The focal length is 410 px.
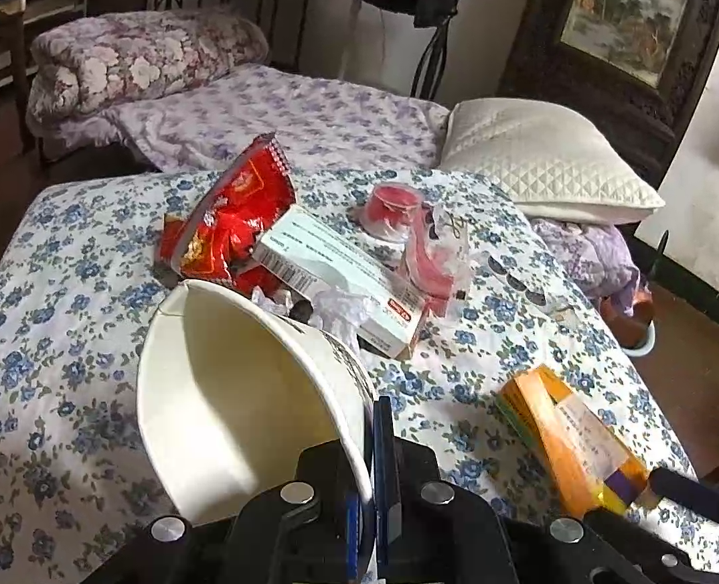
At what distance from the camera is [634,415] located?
230mm

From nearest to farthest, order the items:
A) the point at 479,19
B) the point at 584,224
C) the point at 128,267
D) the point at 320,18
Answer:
1. the point at 128,267
2. the point at 584,224
3. the point at 479,19
4. the point at 320,18

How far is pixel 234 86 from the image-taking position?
1.207m

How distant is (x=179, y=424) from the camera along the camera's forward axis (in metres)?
0.102

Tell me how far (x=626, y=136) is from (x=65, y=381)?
137.6 cm

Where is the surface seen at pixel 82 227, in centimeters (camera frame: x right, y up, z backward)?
(-22.5, 5.4, -27.8)

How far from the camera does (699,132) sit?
101.2 centimetres

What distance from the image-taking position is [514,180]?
599 millimetres

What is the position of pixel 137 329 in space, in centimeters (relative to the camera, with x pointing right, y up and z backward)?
(-13.4, -2.1, -22.3)

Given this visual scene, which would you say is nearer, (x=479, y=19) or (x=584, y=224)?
(x=584, y=224)

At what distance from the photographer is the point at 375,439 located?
0.095 metres

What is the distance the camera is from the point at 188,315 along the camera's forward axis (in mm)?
105

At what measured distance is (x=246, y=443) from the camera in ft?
0.368

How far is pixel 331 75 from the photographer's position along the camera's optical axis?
5.039ft

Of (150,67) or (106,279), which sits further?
(150,67)

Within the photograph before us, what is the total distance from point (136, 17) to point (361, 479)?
62.77 inches

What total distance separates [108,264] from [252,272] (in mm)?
118

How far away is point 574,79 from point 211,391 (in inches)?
51.83

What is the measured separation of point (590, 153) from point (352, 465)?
718 mm

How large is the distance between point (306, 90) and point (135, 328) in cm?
117.2

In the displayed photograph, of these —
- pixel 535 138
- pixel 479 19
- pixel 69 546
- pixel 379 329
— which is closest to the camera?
pixel 69 546

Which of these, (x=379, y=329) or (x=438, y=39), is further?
(x=438, y=39)

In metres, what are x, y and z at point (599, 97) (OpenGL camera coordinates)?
(0.717, 0.596, -0.992)
